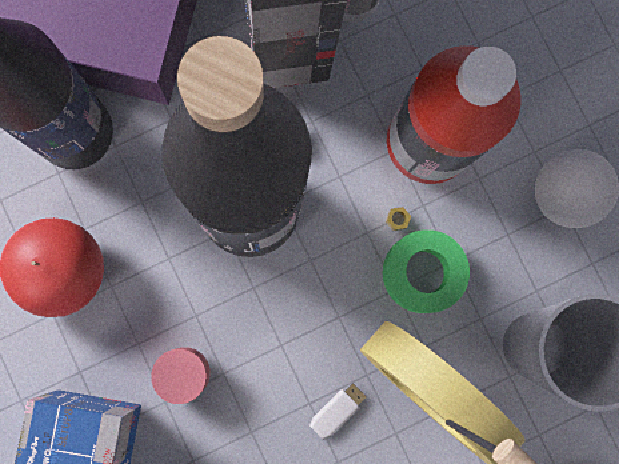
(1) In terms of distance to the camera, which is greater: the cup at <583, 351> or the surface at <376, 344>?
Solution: The cup at <583, 351>.
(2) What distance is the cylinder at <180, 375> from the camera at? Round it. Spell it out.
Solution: Fifty-one centimetres.
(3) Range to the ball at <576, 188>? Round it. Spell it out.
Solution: Fifty-two centimetres.
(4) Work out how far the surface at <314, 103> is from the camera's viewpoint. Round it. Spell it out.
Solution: Fifty-seven centimetres.
